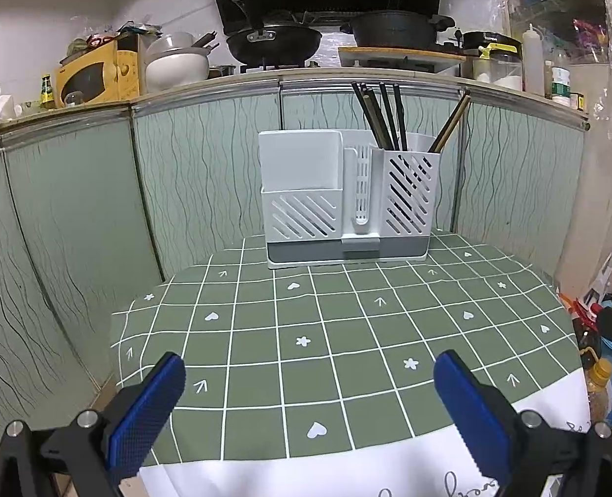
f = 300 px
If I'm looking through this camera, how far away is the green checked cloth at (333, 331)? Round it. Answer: 12 in
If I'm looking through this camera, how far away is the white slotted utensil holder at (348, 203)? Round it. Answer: 16 in
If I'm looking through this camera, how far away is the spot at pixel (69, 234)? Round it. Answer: 21 in
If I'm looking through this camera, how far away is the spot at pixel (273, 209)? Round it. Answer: 15 in
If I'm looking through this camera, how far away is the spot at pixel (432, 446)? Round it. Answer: 7 in
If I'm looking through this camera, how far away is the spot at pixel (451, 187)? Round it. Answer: 28 in
